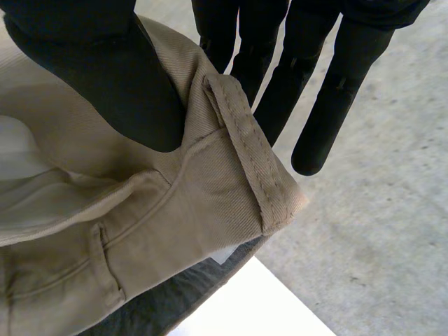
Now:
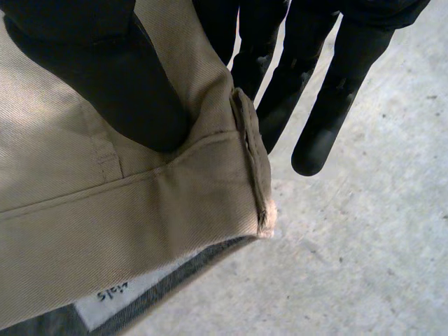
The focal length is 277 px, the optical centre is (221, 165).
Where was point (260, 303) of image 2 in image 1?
[416, 127]
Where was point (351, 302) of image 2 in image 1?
out of view
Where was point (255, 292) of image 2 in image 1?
[407, 115]
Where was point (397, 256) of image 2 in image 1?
out of view
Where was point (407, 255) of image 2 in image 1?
out of view
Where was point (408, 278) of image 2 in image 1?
out of view
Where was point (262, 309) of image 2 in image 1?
[419, 134]
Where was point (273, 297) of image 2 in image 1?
[435, 116]
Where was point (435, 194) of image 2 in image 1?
out of view
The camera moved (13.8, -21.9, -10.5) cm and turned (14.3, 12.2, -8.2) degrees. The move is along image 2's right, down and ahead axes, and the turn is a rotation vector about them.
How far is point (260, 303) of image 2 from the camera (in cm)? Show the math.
Match in image 1: (416, 127)
Lens distortion: small
Corrected for the turn = (416, 127) rotated by (-14.3, -12.2, 8.2) degrees = (338, 218)
Parallax in y = 218 − 303 = -85 px
Pixels from centre = 218 − 165 = 53 px
Depth = (focal length × move down − pixels from centre × move ahead) ÷ parallax = (277 × (-21.9) − 53 × (-10.5)) ÷ (-85) = (-6066.3 − (-556.5)) ÷ (-85) = -5509.8 ÷ (-85) = 64.8 cm
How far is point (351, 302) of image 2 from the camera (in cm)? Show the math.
Match in image 1: out of view, so can't triangulate
Depth ≈ 61.1 cm
